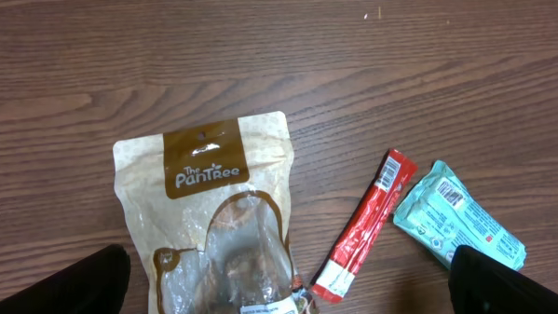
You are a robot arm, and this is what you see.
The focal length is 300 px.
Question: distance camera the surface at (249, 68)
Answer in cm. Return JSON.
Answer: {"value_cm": 29.5}

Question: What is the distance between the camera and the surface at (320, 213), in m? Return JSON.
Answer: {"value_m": 0.293}

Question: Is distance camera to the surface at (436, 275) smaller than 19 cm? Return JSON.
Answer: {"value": false}

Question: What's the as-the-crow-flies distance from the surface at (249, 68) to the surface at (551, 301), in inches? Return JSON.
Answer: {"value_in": 10.8}

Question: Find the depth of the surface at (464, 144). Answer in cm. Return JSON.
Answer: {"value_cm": 31.9}

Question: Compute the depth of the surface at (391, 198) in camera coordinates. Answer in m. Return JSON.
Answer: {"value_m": 0.292}

